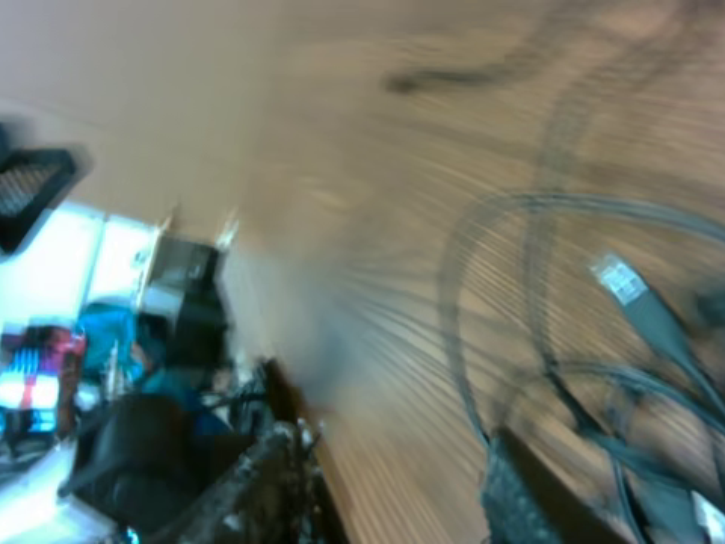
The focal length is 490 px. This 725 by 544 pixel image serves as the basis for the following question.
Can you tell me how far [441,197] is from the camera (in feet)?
1.105

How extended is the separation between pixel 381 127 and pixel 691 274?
0.318 meters

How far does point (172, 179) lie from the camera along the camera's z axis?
0.885 metres

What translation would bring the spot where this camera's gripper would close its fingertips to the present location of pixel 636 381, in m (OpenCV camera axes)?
(0.102, 0.010, 0.092)

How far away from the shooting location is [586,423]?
7.97 inches

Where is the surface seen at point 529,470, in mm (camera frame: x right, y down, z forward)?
(25, 30, 71)

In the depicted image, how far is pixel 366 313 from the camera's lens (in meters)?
0.398

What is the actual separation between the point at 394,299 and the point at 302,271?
0.205 meters

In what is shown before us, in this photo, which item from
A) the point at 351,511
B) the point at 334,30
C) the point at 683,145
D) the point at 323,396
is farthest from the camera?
the point at 334,30

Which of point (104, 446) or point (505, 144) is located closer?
point (505, 144)

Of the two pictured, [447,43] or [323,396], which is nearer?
[447,43]

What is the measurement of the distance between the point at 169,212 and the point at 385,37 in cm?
57.4

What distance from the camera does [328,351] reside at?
0.444m

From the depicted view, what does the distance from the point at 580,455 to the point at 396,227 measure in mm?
222

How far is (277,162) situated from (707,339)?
2.134 feet

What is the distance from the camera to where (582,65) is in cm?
24.6

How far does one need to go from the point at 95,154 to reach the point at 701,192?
879 millimetres

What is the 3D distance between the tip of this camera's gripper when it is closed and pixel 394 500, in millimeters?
245

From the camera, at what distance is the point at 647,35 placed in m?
0.214

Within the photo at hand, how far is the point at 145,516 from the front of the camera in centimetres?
35.5

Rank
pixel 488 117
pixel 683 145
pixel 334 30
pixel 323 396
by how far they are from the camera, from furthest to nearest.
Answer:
1. pixel 334 30
2. pixel 323 396
3. pixel 488 117
4. pixel 683 145

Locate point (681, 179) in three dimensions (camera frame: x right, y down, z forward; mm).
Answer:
(130, -38, 187)

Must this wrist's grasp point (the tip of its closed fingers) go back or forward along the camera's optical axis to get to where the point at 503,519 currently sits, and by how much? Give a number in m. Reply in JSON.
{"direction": "back", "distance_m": 0.017}

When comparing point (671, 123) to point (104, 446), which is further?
point (104, 446)

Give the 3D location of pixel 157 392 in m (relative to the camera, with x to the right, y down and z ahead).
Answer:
(-0.159, 0.094, 0.397)

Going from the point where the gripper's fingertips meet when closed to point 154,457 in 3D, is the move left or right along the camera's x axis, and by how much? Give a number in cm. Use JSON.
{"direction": "left", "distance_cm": 15.0}

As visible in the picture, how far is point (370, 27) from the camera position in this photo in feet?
1.708
